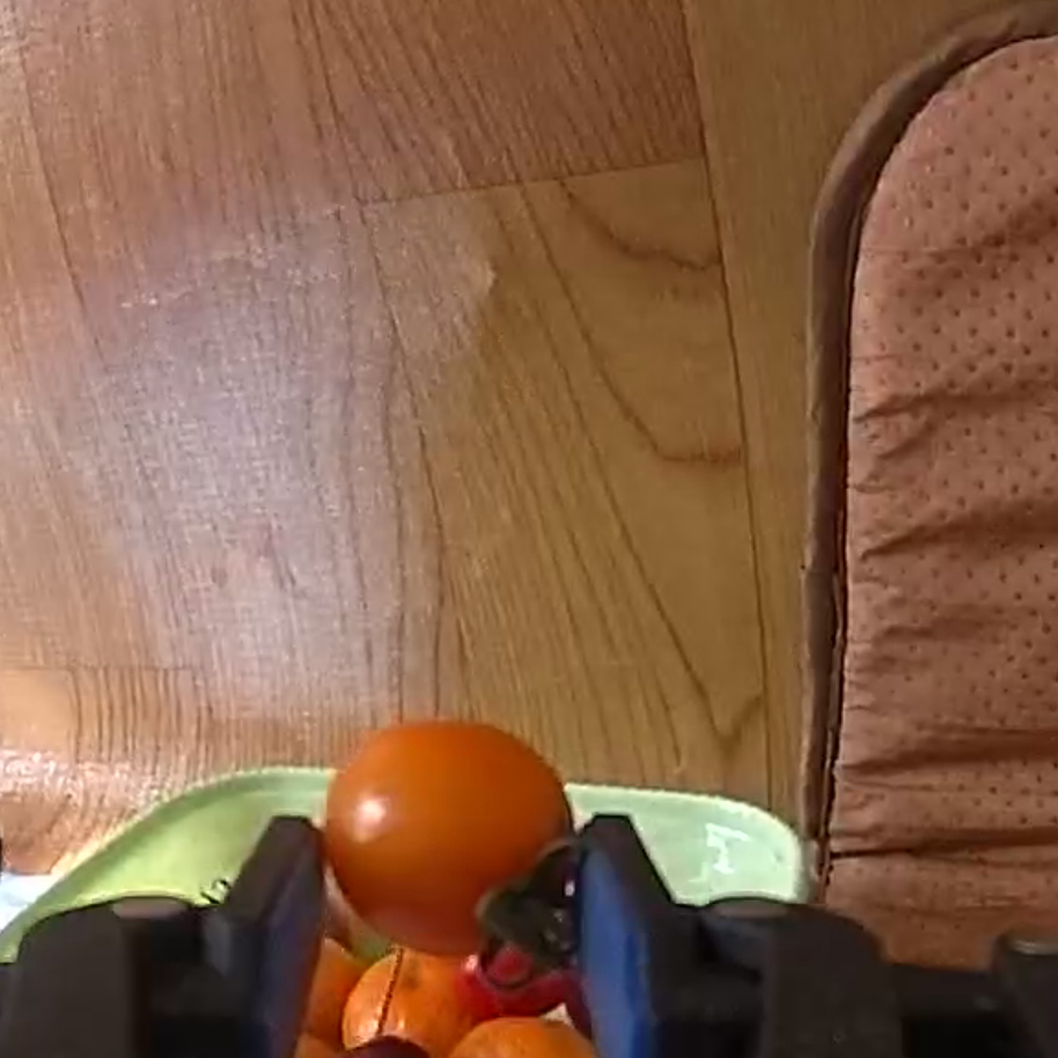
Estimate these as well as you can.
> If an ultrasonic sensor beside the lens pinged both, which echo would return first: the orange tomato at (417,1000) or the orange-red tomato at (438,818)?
the orange-red tomato
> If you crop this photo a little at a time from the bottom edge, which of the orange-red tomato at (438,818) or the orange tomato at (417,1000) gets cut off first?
the orange tomato
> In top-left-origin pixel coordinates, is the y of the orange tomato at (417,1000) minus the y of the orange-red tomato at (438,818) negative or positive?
positive
